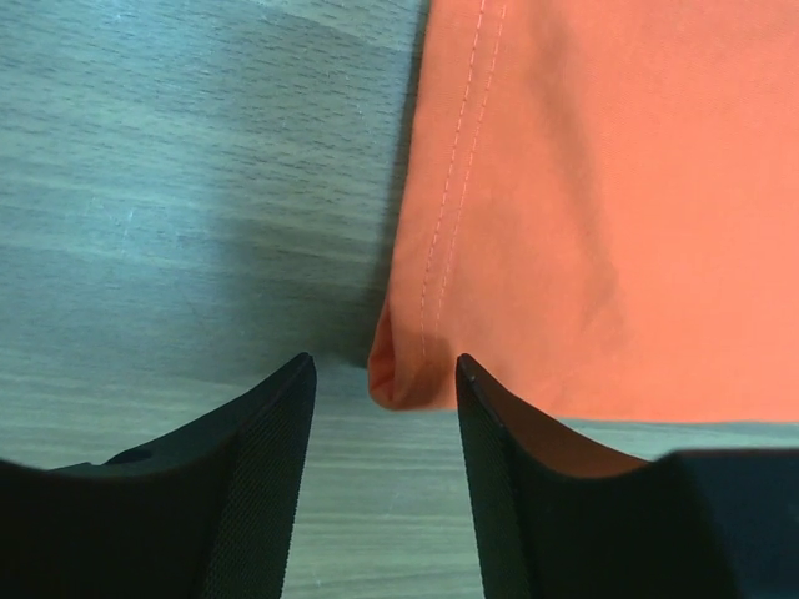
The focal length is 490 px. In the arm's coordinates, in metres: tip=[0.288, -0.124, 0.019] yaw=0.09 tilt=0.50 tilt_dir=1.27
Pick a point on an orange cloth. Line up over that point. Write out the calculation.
Orange cloth: pixel (597, 236)
Where the gripper would land: (381, 351)
Error right in the picture ≈ 0.070 m
Error up in the picture ≈ 0.032 m
Picture right, in the arm's axes = (cos(yaw), sin(yaw)) = (cos(0.09), sin(0.09)) = (0.996, 0.090)
Picture up, in the arm's axes = (-sin(yaw), cos(yaw)) = (-0.090, 0.996)
Move = error right × picture right + error up × picture up = 0.070 × (0.996, 0.090) + 0.032 × (-0.090, 0.996) = (0.067, 0.038) m
New position = tip + move = (0.288, -0.124) + (0.067, 0.038) = (0.355, -0.086) m
Length of the move = √(0.067² + 0.038²) = 0.077 m
Lined up before the move (within 0.02 m)? 0.077 ≥ 0.02, so no
